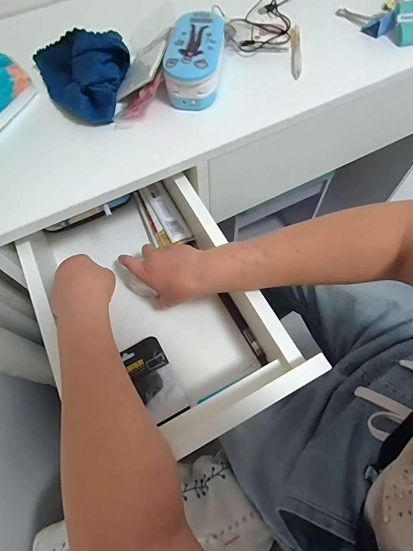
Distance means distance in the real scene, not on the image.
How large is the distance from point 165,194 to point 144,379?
0.989 feet

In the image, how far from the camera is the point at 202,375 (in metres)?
0.430

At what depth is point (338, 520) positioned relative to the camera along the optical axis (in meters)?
0.323

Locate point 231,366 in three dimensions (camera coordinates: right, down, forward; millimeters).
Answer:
(34, 125, 438)

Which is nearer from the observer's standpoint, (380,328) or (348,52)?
(380,328)

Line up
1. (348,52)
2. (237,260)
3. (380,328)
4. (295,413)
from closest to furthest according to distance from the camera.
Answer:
(237,260) → (295,413) → (380,328) → (348,52)

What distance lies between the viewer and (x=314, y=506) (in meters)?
0.336

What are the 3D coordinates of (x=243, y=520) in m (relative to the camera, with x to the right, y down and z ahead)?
(0.048, 0.320, 0.415)

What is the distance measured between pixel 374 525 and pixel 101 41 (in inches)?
24.04

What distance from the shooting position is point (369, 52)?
862 millimetres

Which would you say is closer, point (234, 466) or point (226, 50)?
point (234, 466)

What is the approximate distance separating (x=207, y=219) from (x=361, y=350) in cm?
28.8

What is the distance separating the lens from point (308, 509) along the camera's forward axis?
335 mm

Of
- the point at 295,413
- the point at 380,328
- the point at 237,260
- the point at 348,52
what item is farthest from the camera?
the point at 348,52

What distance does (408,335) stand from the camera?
0.446 meters

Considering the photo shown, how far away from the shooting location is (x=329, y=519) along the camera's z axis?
1.069ft

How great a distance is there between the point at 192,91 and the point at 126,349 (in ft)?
1.209

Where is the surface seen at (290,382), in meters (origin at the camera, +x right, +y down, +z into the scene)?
(0.085, 0.108, 0.322)

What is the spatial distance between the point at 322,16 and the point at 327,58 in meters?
0.118

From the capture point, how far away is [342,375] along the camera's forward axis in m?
0.437

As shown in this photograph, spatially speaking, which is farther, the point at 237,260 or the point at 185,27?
the point at 185,27

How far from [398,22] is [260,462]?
693 mm

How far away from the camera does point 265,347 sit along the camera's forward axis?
42.9cm
